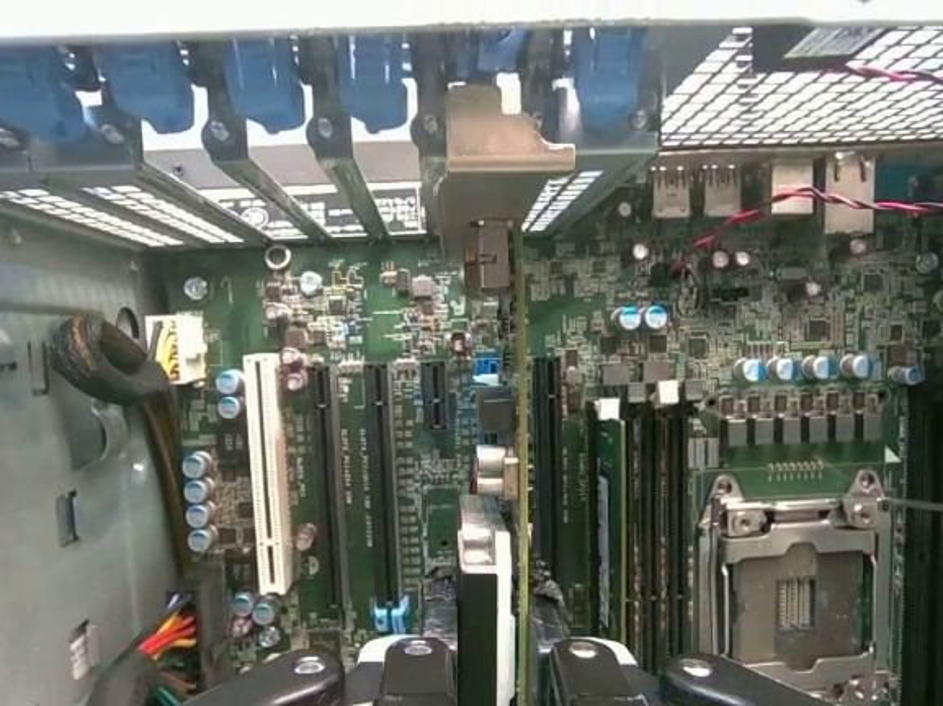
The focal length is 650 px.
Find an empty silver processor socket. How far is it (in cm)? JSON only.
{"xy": [793, 590], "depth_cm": 24.6}
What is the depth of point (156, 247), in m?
0.220
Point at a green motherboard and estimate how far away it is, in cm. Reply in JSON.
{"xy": [378, 327], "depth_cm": 23.5}
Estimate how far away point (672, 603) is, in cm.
24.4
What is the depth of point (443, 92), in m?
0.121
